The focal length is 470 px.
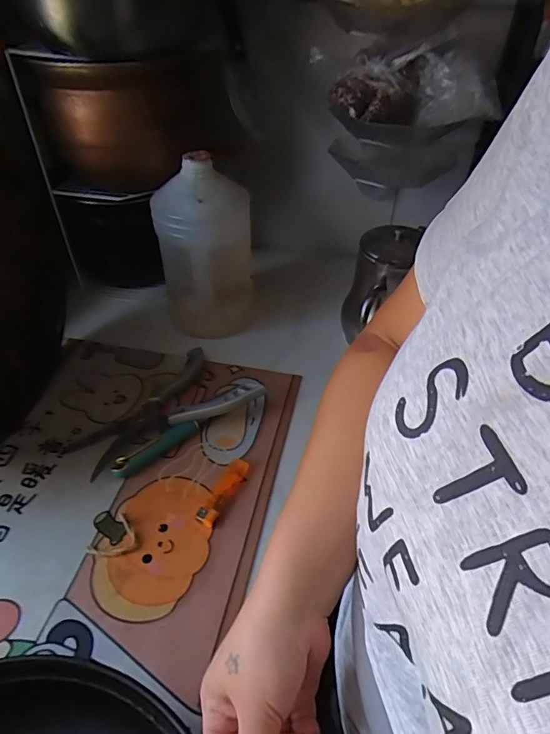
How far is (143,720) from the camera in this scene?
342 mm

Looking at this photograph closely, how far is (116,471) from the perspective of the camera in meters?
0.532

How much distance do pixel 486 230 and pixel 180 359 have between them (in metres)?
0.532

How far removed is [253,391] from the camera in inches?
23.35

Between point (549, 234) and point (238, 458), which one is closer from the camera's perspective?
point (549, 234)

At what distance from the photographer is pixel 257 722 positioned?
272 mm

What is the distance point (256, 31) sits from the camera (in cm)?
60.0

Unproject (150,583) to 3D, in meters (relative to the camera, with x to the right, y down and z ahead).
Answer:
(-0.120, 0.208, 0.456)

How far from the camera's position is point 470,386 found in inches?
6.92

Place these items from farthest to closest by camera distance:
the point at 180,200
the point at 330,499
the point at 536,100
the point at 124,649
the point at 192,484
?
the point at 180,200
the point at 192,484
the point at 124,649
the point at 330,499
the point at 536,100

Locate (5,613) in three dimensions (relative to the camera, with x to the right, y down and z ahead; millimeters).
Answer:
(-245, 225, 433)

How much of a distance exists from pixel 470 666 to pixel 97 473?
462 millimetres

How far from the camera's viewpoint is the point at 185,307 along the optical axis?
2.298ft

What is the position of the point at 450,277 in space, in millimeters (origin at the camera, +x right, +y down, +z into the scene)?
(79, -41, 215)

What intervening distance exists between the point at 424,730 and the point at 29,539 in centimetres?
41.5

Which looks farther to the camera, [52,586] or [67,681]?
[52,586]

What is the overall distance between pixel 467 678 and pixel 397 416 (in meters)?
0.094

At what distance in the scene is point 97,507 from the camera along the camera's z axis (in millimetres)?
514

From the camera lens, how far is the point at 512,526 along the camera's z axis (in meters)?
0.158

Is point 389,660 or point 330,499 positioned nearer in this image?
point 389,660

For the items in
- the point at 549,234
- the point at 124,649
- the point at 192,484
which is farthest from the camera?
the point at 192,484

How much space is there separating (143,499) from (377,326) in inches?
12.68
